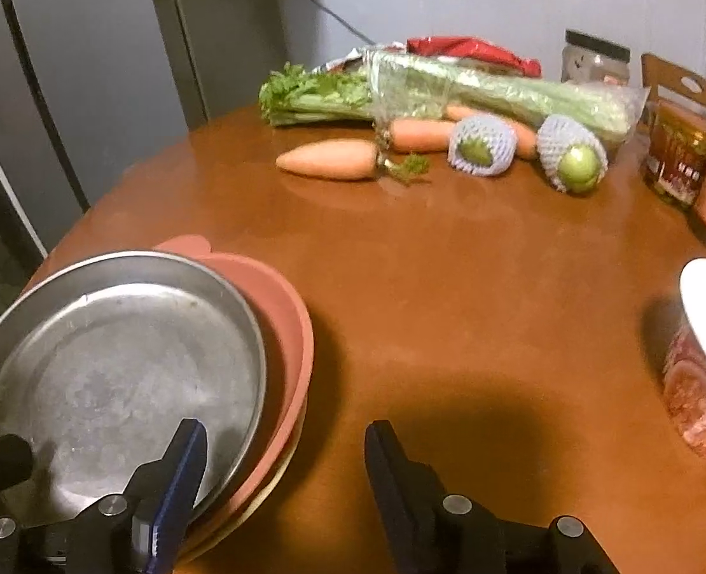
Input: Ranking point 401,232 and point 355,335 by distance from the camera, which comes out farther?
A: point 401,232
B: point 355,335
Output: A
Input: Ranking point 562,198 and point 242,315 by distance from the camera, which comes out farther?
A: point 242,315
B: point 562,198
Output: B
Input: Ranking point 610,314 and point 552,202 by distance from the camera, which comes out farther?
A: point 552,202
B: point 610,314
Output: A
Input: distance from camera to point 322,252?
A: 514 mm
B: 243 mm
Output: B
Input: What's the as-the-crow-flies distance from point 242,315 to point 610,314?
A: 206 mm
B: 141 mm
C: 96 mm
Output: A
